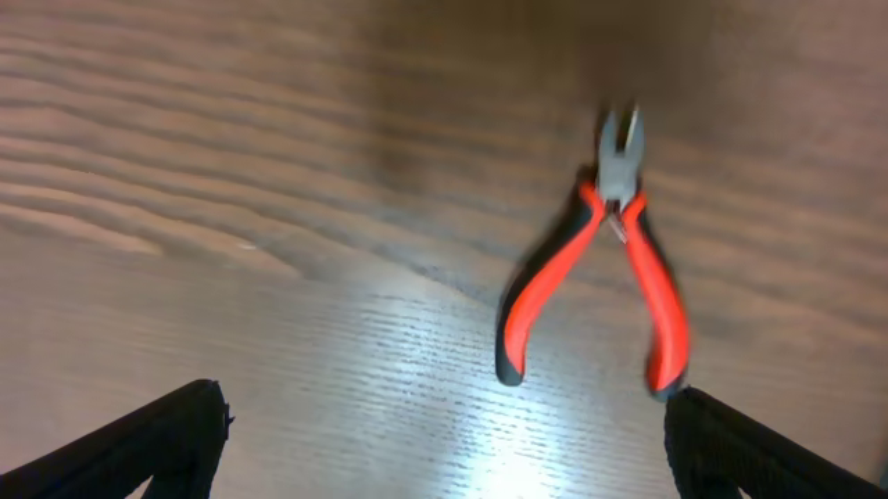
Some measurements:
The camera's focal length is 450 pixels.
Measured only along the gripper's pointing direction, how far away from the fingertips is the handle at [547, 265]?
The handle at [547, 265]: 3.1 inches.

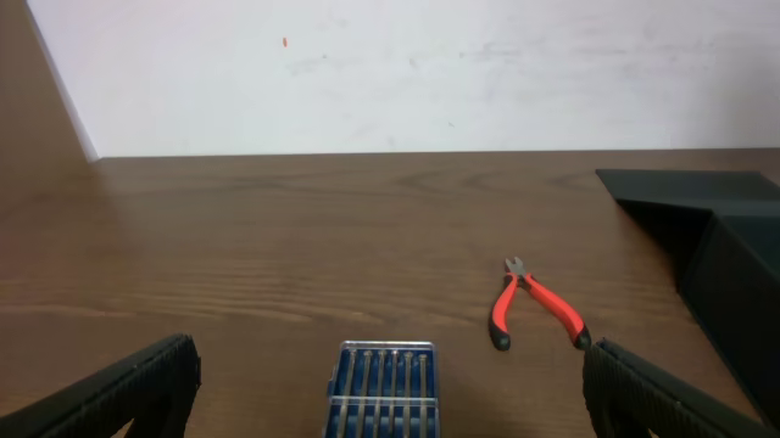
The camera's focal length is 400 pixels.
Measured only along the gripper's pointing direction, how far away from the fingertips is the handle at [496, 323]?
The handle at [496, 323]: 6.5 inches.

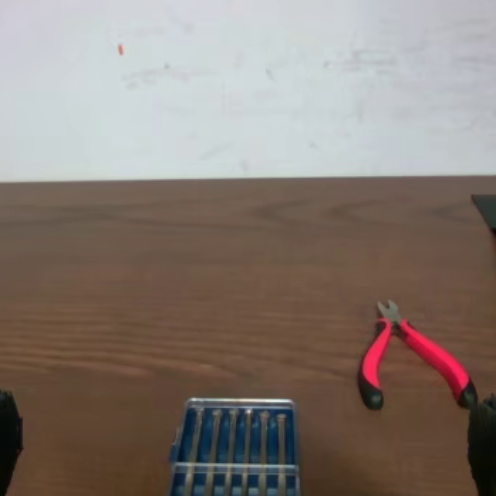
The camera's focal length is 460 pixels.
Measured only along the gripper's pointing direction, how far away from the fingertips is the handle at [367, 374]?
The handle at [367, 374]: 6.6 inches.

